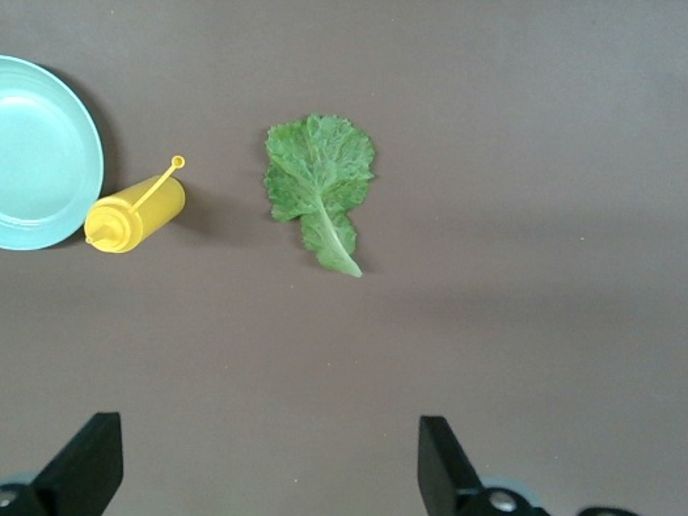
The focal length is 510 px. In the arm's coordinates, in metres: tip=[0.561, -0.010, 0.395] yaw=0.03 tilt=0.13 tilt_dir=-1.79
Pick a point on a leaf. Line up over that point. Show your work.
Leaf: pixel (319, 176)
Spot straight below the gripper: (305, 215)
Error right in the picture ≈ 0.014 m
Error up in the picture ≈ 0.041 m
Picture right, in the arm's axes = (cos(yaw), sin(yaw)) = (cos(0.03), sin(0.03)) = (1.000, 0.030)
Picture up, in the arm's axes = (-sin(yaw), cos(yaw)) = (-0.030, 1.000)
Move = error right × picture right + error up × picture up = 0.014 × (1.000, 0.030) + 0.041 × (-0.030, 1.000) = (0.013, 0.041) m
Target = tip + move = (0.561, -0.010) + (0.013, 0.041) = (0.574, 0.031) m
Distance to move = √(0.013² + 0.041²) = 0.043 m
Lined up to begin with (within 0.02 m)? 0.043 ≥ 0.02, so no
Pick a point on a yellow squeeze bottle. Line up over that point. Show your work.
Yellow squeeze bottle: pixel (129, 215)
Spot straight below the gripper: (305, 215)
Error right in the picture ≈ -0.137 m
Error up in the picture ≈ 0.024 m
Picture right, in the arm's axes = (cos(yaw), sin(yaw)) = (cos(0.03), sin(0.03)) = (1.000, 0.030)
Picture up, in the arm's axes = (-sin(yaw), cos(yaw)) = (-0.030, 1.000)
Move = error right × picture right + error up × picture up = -0.137 × (1.000, 0.030) + 0.024 × (-0.030, 1.000) = (-0.138, 0.020) m
Target = tip + move = (0.561, -0.010) + (-0.138, 0.020) = (0.423, 0.010) m
Distance to move = √((-0.138)² + 0.020²) = 0.139 m
Lined up to begin with (within 0.02 m)? 0.139 ≥ 0.02, so no
